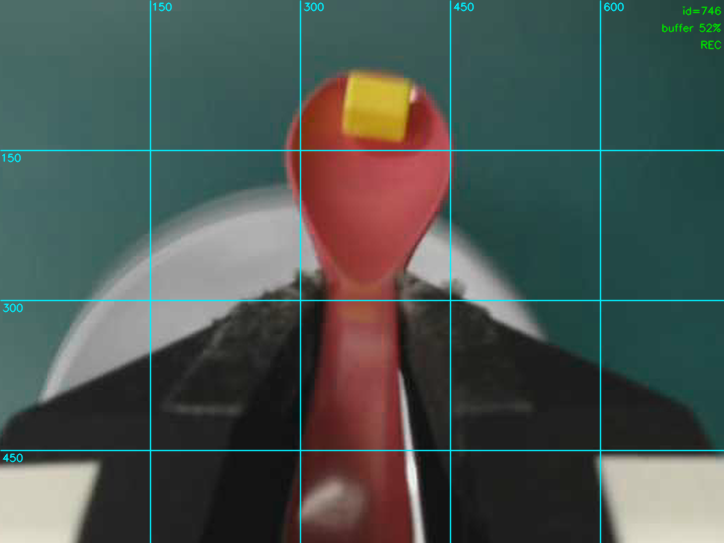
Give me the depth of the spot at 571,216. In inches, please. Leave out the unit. 14.5
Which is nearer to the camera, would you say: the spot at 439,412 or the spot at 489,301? spot at 439,412
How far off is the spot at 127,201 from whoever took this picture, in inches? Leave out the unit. 14.0
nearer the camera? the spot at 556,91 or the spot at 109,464 spot at 109,464
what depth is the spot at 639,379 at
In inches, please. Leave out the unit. 13.4
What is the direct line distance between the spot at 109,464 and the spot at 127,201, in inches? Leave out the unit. 11.3
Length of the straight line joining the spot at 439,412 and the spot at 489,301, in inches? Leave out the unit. 7.0
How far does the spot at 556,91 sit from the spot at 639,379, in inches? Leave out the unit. 5.2
